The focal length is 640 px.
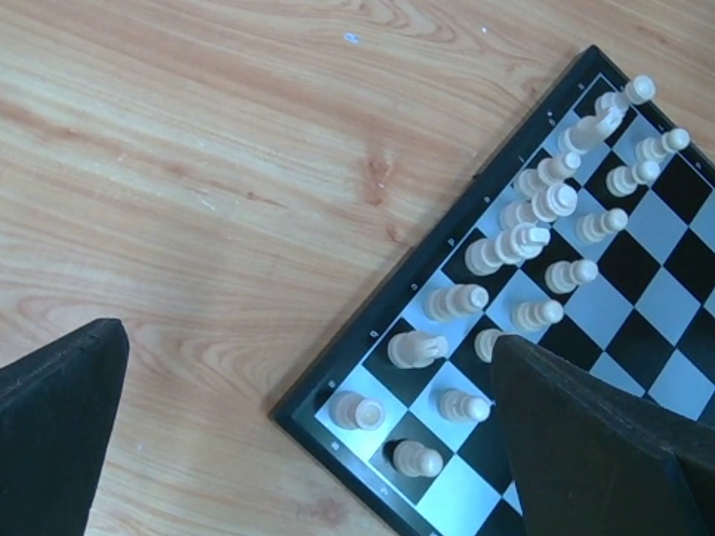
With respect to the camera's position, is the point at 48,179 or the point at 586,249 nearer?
the point at 48,179

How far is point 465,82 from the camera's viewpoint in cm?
36.5

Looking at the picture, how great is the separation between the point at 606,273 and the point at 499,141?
92mm

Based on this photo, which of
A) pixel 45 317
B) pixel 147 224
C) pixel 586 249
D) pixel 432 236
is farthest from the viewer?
pixel 586 249

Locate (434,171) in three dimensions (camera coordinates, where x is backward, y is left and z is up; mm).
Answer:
(-350, -41, 52)

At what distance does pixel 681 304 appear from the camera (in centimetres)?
36.3

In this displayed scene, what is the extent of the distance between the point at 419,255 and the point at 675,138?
0.154 meters

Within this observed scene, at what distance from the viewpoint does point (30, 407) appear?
0.096 metres

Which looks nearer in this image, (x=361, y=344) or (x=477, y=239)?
(x=361, y=344)

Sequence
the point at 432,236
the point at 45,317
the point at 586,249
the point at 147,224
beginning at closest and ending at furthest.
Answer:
the point at 45,317 < the point at 147,224 < the point at 432,236 < the point at 586,249

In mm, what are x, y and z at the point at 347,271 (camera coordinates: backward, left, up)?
(-325, 6, -2)

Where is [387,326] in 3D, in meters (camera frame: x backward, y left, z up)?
(-0.310, -0.013, -0.028)

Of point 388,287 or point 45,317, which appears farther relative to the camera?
point 388,287

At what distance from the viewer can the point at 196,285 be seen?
301 millimetres

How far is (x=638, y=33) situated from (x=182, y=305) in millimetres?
326

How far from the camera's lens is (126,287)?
291 millimetres

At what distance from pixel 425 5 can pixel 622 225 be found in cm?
16.4

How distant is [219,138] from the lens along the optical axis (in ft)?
1.038

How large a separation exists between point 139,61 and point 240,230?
0.099 m

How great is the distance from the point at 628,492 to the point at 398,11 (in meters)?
0.324

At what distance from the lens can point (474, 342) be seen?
32.1 cm

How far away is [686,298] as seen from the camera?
36.5 centimetres

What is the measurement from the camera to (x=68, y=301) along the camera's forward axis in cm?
28.2
